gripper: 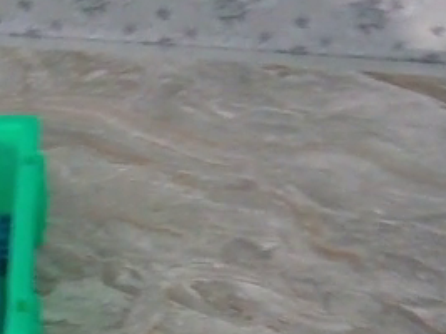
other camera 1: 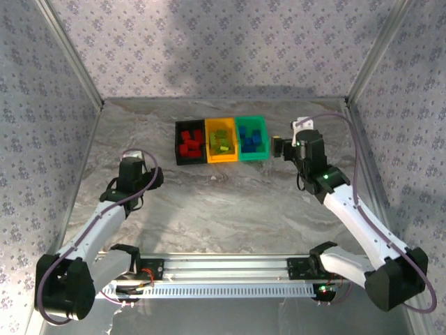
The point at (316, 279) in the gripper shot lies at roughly 0.414 m from the camera.
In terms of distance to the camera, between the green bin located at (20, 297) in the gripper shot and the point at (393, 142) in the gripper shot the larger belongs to the point at (393, 142) in the gripper shot.
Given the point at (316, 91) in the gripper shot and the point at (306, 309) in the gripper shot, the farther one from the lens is the point at (316, 91) in the gripper shot.
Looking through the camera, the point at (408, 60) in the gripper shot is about 0.601 m away.
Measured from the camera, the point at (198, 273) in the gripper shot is 0.404 m away.
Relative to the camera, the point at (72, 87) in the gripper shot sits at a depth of 0.496 m.
